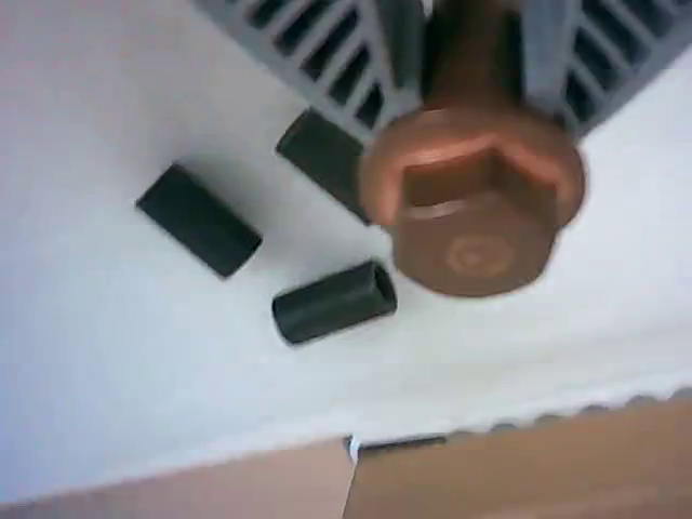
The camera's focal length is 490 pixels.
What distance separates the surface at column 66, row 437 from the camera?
24.5 cm
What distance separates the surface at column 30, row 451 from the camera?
24.0 cm
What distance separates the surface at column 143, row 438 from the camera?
24.8 cm
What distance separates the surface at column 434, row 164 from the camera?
7.0 cm
